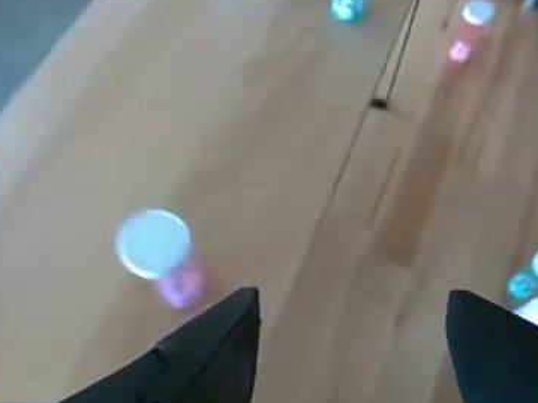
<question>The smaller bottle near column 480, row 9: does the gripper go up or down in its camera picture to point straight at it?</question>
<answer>up</answer>
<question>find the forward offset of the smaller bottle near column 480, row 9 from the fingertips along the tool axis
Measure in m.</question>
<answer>approx. 0.401 metres</answer>
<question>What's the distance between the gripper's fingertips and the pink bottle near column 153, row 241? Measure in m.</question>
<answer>approx. 0.107 metres</answer>
